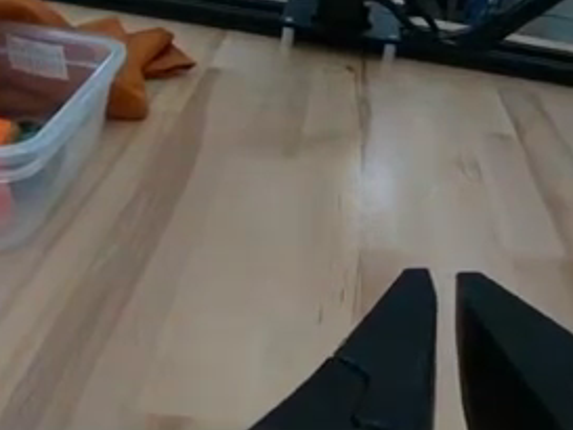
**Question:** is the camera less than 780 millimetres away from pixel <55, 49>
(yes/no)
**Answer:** yes

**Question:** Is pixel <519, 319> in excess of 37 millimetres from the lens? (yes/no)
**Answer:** yes

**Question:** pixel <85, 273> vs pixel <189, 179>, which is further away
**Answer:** pixel <189, 179>

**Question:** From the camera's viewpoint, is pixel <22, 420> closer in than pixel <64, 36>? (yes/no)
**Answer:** yes

